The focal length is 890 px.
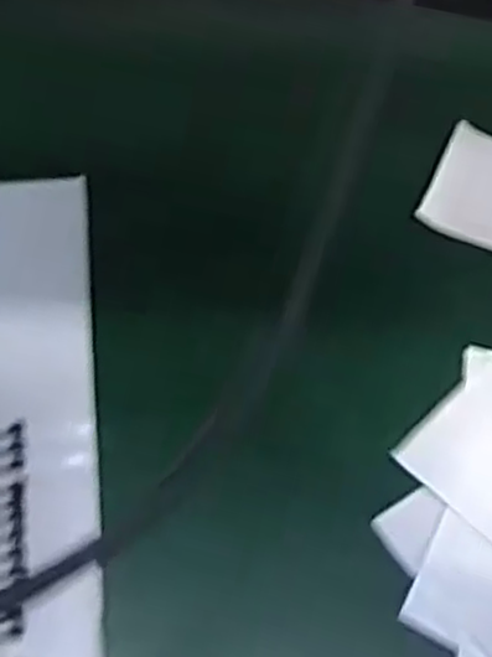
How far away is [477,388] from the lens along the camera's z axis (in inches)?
14.71

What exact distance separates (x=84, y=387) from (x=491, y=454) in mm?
164

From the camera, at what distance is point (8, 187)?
0.42m

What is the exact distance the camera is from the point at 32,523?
335 millimetres

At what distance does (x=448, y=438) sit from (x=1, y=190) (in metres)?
0.23

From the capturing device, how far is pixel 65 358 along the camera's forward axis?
36.9cm

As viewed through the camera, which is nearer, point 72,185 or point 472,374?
point 472,374

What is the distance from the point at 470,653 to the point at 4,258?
24.9 centimetres

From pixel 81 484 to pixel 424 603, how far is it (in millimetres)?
134

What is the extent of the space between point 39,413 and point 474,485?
0.568 feet

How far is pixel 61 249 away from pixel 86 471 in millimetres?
109

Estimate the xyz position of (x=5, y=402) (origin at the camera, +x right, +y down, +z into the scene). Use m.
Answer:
(-0.096, 0.029, 0.357)

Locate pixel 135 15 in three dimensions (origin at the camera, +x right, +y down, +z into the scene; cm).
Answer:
(-5.6, -16.0, 44.6)

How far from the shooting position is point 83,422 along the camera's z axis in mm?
354

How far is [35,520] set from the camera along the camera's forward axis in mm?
335

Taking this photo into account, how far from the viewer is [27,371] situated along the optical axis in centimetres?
36.6

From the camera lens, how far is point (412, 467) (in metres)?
0.36

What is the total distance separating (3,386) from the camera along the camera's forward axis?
0.36 meters

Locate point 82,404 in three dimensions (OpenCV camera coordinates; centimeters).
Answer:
(-6.6, 3.0, 35.8)
